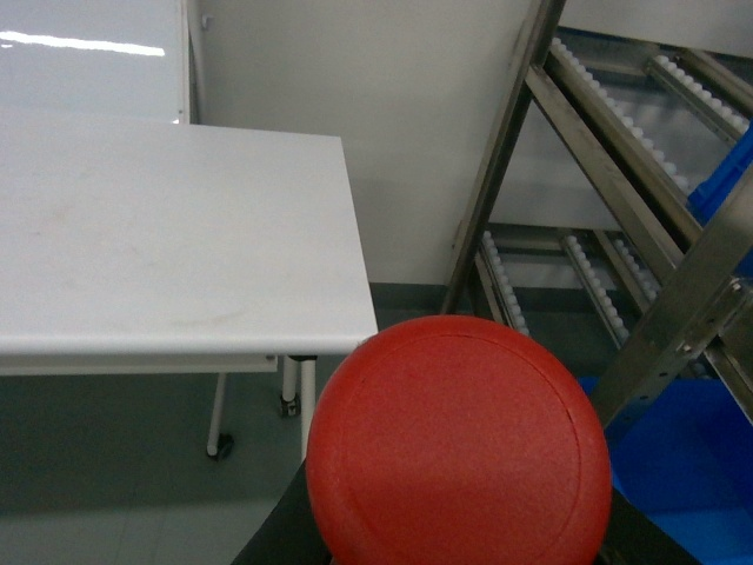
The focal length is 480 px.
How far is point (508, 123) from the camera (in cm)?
101.0
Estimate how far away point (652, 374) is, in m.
0.615
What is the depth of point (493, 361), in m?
0.066
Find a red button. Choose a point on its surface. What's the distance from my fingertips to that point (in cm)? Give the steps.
Where the fingertips would meet: at (425, 400), depth ≈ 10.0 cm
Red button: at (459, 446), depth ≈ 6.2 cm
Ahead = object depth - fingertip depth = 6.2 - 10.0 = -3.8 cm
Right of the fingertips ≈ 0.1 cm
Down from the fingertips ≈ -0.2 cm
Straight-line distance = √(ahead² + right² + down²) = √((-3.8)² + 0.1² + (-0.2)²) = 3.8 cm
